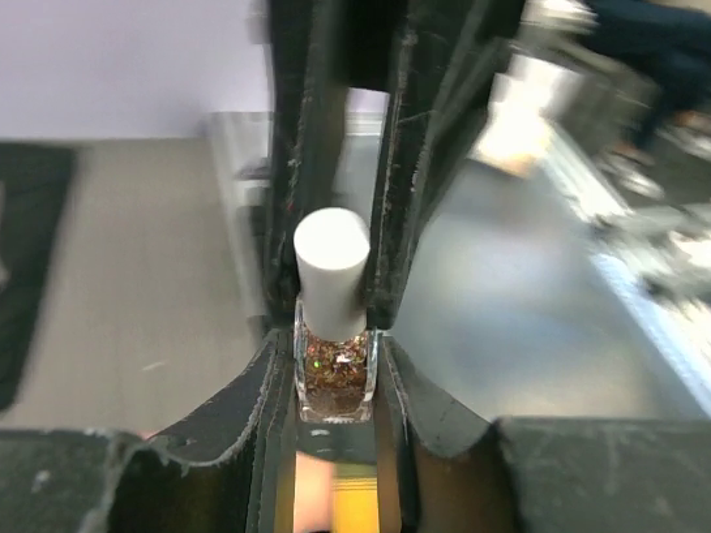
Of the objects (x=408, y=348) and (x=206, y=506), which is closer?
(x=206, y=506)

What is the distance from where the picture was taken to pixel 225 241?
582 millimetres

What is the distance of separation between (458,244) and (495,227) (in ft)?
0.241

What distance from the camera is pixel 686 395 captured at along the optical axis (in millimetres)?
572

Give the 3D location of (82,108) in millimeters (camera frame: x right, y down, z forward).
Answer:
(-368, -213, 686)

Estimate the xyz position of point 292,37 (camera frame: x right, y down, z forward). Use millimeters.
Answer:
(-13, -49, 110)

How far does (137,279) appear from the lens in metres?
0.522

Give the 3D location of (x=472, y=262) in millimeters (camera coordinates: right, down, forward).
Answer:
(147, -5, 644)

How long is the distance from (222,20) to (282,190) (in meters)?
0.629

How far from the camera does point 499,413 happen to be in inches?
19.88

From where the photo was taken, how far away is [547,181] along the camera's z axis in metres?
0.802

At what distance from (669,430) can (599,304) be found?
67.2 cm

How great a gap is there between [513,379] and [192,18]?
0.576m

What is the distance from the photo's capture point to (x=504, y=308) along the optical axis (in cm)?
60.3

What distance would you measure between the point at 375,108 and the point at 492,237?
0.874 feet

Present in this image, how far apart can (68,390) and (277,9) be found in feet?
1.391

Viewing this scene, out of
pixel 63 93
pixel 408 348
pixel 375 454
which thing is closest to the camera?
pixel 375 454

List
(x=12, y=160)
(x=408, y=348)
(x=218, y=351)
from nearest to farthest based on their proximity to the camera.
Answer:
1. (x=218, y=351)
2. (x=408, y=348)
3. (x=12, y=160)

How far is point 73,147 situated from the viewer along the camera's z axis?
0.625m

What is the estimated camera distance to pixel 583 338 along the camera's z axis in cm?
59.8

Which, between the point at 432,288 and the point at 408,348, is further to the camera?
the point at 432,288

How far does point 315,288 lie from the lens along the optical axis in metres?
0.101

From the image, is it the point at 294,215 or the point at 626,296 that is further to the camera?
the point at 626,296
